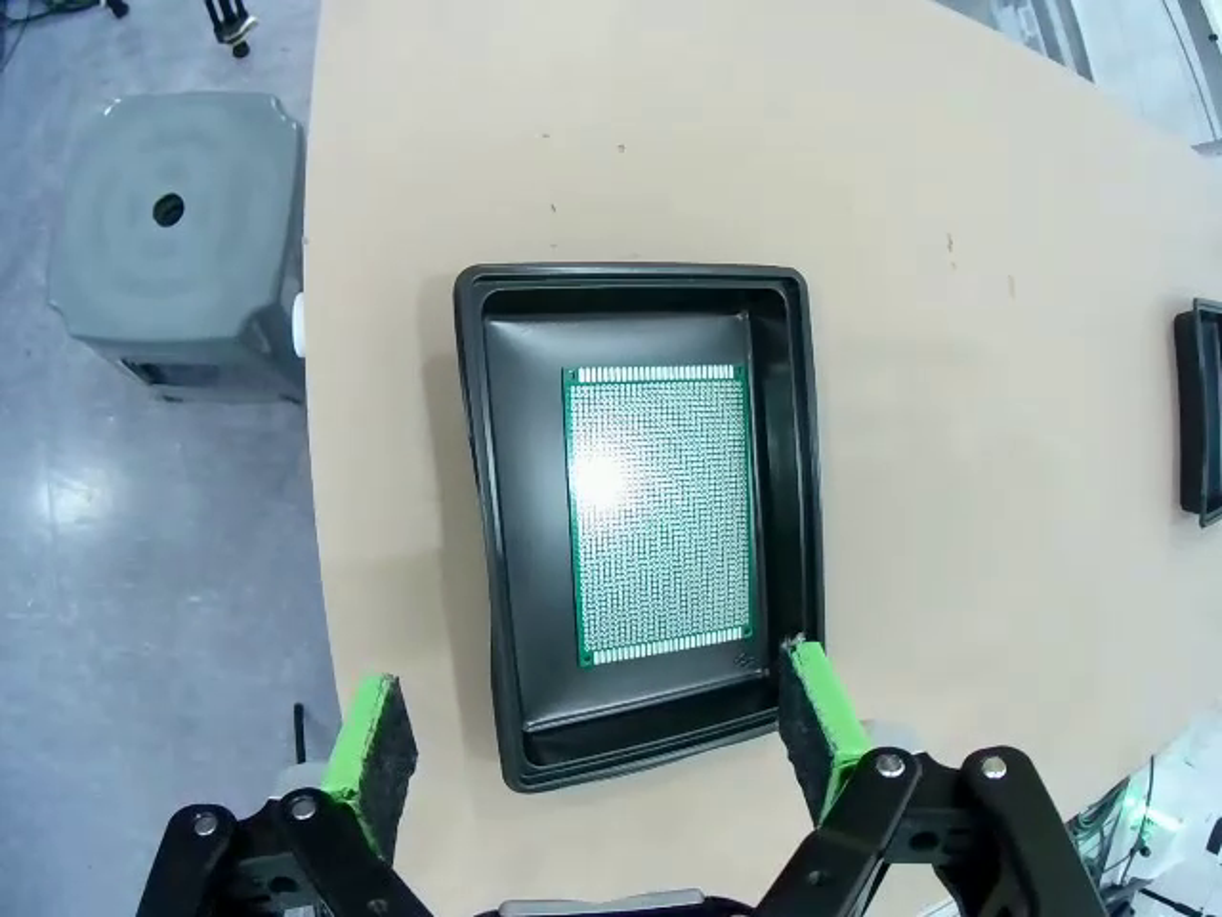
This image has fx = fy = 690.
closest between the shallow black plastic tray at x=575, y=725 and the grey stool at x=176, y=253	The shallow black plastic tray.
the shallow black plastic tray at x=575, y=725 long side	19 centimeters.
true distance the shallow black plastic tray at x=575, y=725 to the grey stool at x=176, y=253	63 centimeters.
